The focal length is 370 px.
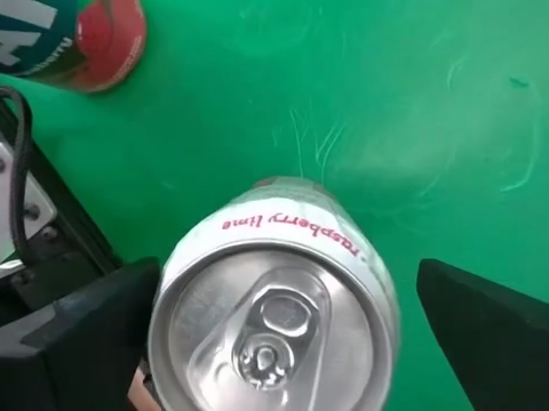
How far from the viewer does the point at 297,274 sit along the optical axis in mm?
80

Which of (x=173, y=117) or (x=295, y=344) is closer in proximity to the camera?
(x=295, y=344)

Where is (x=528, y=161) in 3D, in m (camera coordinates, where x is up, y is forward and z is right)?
(0.022, 0.187, 0.125)

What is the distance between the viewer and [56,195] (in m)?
0.19

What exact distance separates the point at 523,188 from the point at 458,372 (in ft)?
0.44

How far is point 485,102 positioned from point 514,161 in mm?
33

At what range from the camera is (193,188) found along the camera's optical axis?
0.20 m

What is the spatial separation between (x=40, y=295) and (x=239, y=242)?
0.407ft

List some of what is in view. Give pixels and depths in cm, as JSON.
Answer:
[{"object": "orange Fanta can", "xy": [48, 40], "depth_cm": 12.6}]

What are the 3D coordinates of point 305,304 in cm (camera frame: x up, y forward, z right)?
(-2.1, 7.9, 0.7)

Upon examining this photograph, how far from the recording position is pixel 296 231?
8.1cm

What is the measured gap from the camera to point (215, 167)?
197 mm

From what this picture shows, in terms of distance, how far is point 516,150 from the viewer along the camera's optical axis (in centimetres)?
18.7

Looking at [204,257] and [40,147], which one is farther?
[40,147]

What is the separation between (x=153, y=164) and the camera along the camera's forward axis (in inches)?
7.83

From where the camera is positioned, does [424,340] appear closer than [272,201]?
No

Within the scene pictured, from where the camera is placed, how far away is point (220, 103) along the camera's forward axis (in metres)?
0.19

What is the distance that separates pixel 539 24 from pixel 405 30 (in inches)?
2.35
